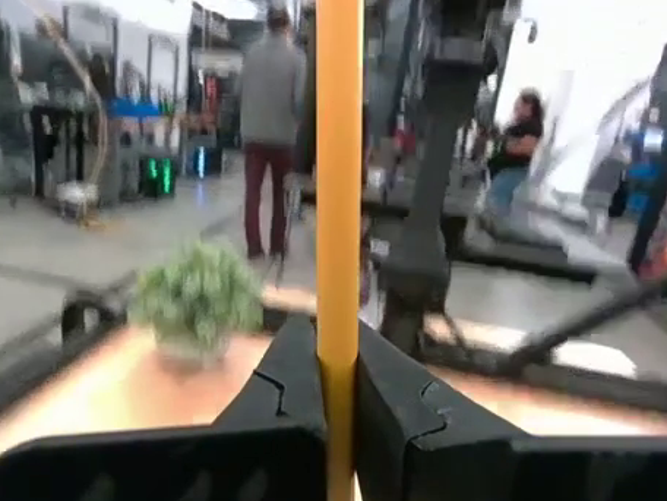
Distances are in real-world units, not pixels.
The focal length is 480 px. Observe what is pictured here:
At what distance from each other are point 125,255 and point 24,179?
181.2 centimetres

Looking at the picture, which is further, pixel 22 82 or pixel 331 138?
pixel 22 82

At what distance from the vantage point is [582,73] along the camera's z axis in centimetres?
484.8

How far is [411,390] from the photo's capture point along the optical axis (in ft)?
0.233

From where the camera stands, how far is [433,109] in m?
0.601

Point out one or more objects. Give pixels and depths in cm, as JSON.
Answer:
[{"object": "yellow pencil", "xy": [340, 157], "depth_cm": 7.6}]

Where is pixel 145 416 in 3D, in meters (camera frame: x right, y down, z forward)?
(-0.184, 0.162, 0.445)

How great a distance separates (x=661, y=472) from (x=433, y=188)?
59.3 centimetres

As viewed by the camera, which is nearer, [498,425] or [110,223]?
[498,425]

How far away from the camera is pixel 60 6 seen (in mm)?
4363

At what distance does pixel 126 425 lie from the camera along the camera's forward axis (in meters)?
0.427

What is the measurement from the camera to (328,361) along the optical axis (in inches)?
3.28

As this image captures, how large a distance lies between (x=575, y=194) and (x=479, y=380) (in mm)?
4993

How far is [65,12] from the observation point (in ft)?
14.390

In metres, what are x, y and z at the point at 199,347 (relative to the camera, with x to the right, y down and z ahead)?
(-0.145, 0.105, 0.498)

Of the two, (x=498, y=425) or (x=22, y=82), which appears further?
(x=22, y=82)

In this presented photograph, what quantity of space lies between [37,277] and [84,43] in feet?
9.674

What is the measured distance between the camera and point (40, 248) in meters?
3.207
